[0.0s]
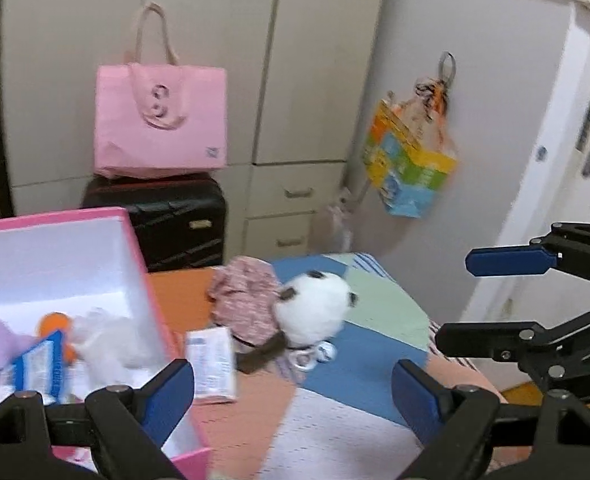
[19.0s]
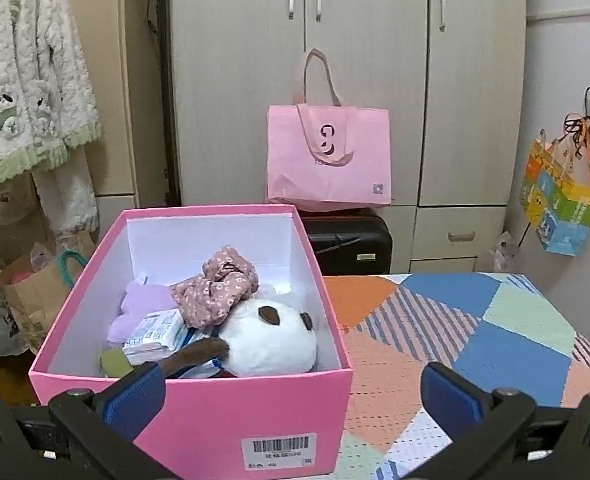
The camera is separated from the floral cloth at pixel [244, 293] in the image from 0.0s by 0.444 metres.
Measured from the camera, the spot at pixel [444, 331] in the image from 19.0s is 0.450 metres away.
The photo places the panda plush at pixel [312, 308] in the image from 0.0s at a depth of 0.409 metres.
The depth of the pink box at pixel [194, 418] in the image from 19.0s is 0.232 metres.
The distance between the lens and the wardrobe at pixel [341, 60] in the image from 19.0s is 1.054 metres.
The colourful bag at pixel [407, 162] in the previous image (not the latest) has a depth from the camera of 0.963 metres.
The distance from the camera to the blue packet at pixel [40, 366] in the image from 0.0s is 0.277 metres.
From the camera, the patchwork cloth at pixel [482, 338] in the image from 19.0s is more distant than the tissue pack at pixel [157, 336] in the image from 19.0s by 0.107 metres.
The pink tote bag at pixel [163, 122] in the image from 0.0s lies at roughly 0.919 metres from the camera.
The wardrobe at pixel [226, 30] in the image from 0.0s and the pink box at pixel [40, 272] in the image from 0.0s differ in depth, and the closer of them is the pink box.
